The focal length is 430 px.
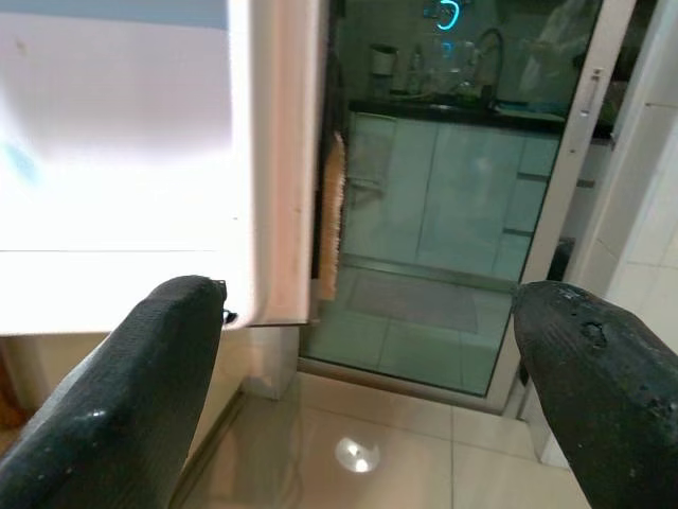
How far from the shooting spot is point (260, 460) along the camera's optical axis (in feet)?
3.316

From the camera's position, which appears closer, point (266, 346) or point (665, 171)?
point (665, 171)

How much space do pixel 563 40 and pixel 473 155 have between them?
269mm

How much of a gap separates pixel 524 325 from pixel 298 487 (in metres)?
1.010

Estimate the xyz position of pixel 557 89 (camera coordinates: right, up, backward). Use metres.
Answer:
(0.439, 0.322, -0.858)

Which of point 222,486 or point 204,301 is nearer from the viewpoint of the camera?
point 204,301

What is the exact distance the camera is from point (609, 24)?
789 millimetres

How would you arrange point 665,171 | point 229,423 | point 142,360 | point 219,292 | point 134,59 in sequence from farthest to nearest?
1. point 229,423
2. point 665,171
3. point 134,59
4. point 219,292
5. point 142,360

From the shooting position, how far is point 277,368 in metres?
1.113

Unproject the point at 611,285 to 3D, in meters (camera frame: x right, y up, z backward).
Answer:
(0.532, -0.069, -0.833)

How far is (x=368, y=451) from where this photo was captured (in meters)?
1.047

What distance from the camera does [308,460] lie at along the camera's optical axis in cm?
101.7

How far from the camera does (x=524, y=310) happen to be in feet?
0.307

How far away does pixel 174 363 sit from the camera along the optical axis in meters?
0.070

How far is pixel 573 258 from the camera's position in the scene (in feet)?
3.045

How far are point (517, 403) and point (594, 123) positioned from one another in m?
0.724

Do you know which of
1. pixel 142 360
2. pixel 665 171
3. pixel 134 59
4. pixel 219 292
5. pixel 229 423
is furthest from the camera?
pixel 229 423

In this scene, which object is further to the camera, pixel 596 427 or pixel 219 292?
pixel 219 292

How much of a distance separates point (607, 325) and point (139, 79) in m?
0.308

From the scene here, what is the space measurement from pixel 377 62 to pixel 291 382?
0.877 meters

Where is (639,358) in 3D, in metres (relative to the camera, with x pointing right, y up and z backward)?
(0.046, -0.016, -0.065)

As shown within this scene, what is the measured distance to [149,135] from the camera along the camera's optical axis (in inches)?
11.88
